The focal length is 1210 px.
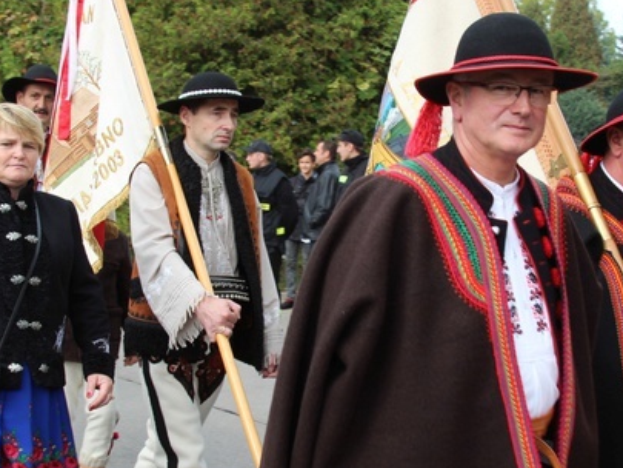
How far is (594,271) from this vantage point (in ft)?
11.0

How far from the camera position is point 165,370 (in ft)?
15.7

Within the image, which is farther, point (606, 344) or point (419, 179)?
point (606, 344)

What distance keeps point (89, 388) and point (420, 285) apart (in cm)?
193

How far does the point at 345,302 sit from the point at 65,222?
191 cm

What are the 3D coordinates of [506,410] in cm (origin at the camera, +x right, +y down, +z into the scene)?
(45, 41, 279)

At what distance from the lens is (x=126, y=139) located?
551 centimetres

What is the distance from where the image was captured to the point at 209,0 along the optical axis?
15081mm

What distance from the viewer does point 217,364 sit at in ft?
16.1

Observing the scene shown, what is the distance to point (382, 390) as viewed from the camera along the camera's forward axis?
9.24 feet

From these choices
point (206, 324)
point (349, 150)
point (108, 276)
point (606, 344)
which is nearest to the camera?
point (606, 344)

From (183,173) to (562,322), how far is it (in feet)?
7.37

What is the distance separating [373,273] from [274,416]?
44cm

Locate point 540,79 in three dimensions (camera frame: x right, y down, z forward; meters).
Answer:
(0.57, -0.38, 2.99)

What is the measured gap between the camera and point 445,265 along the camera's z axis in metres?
2.83

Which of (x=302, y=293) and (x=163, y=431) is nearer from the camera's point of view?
(x=302, y=293)

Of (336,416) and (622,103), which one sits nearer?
(336,416)

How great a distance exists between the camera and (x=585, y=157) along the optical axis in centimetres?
425

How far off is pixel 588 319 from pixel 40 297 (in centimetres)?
196

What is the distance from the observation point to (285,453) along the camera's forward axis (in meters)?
2.87

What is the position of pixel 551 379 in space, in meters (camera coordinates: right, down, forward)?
(0.59, 0.36, 2.98)

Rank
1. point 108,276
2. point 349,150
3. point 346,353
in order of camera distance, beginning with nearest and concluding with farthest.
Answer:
point 346,353 → point 108,276 → point 349,150

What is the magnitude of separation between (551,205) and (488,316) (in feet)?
1.70
